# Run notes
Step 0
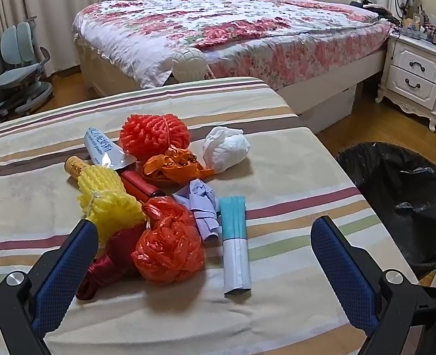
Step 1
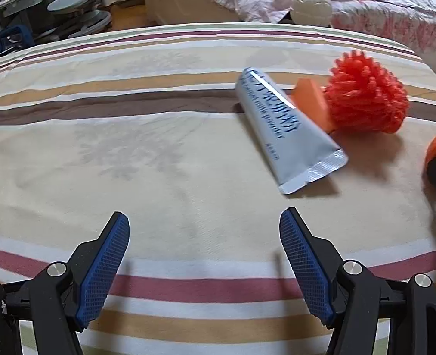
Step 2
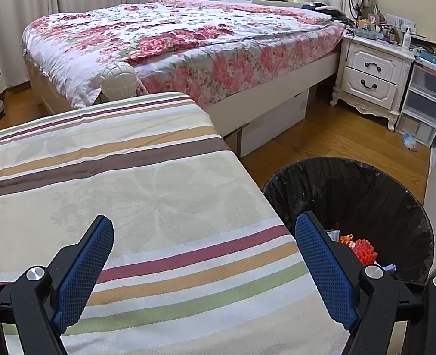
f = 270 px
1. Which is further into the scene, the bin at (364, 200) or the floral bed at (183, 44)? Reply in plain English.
Ranking the bin at (364, 200) and the floral bed at (183, 44) by depth, the farther comes out as the floral bed.
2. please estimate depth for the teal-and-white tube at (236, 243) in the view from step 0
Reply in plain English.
The camera's distance to the teal-and-white tube at (236, 243) in the view from step 0 comes out to 0.7 feet.
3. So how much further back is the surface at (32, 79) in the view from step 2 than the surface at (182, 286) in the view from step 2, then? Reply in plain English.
The additional distance from the camera to the surface at (32, 79) in the view from step 2, beyond the surface at (182, 286) in the view from step 2, is 4.9 feet.
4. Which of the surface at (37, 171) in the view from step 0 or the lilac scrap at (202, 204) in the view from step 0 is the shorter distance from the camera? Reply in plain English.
Comparing how far the surface at (37, 171) in the view from step 0 and the lilac scrap at (202, 204) in the view from step 0 are from the camera, the nearer is the lilac scrap at (202, 204) in the view from step 0.
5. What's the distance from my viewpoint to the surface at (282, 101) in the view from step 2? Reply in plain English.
From the look of it, the surface at (282, 101) in the view from step 2 is 4.1 feet from the camera.
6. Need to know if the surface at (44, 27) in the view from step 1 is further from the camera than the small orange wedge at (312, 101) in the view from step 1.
yes
